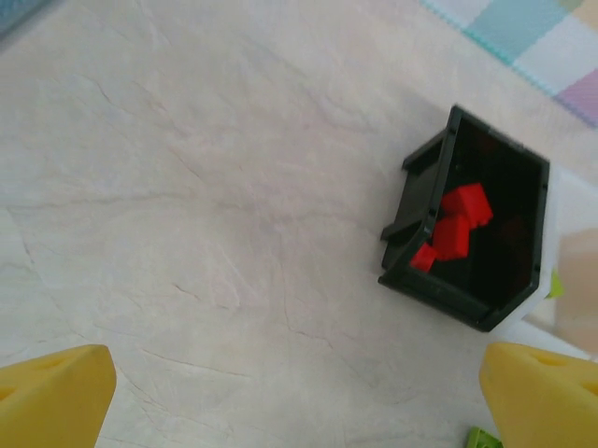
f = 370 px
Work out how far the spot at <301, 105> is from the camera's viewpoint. Its depth is about 39.1 centimetres.
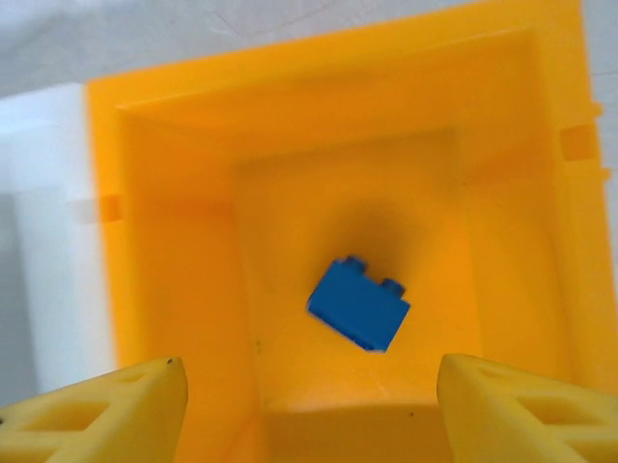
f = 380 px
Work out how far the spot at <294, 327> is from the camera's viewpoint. Its depth is about 16.8 centimetres.
